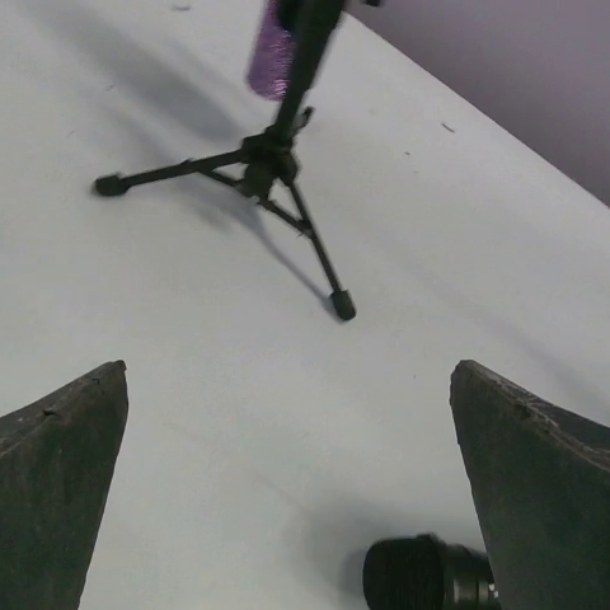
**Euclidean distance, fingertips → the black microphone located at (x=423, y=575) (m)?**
0.192 metres

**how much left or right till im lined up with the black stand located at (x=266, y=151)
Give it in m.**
0.017 metres left

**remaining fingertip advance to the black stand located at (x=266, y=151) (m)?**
0.225 metres

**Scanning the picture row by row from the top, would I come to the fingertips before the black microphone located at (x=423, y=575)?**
yes

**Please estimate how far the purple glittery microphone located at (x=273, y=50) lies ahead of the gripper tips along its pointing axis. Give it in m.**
0.272 metres

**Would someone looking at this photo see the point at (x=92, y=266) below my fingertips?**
no

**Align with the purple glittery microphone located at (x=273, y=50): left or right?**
left

